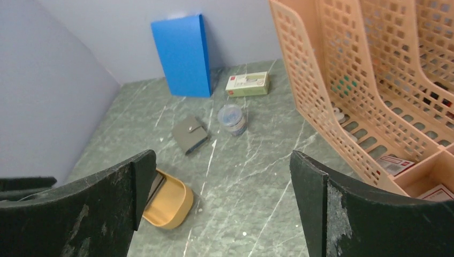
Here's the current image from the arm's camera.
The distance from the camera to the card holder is 60.9 centimetres.
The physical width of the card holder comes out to 8.0 centimetres.
